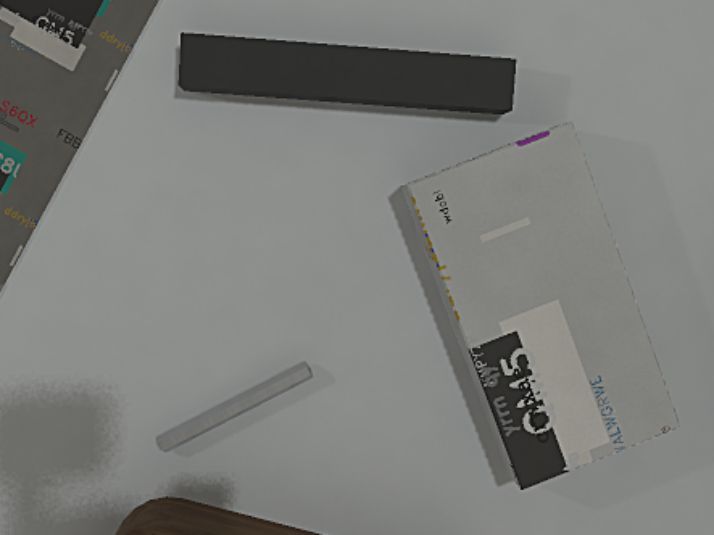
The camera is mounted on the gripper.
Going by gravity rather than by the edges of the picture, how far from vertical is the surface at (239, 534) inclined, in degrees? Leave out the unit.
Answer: 0
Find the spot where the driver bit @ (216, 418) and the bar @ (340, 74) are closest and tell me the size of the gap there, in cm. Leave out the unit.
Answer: 10
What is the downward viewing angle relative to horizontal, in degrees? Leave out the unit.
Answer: 84
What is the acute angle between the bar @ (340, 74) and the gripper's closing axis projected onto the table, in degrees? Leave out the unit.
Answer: 3
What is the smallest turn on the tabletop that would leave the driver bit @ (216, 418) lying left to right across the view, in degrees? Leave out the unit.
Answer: 27
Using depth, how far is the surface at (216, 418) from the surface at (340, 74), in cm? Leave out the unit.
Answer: 14
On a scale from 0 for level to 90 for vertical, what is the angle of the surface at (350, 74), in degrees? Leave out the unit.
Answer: 0
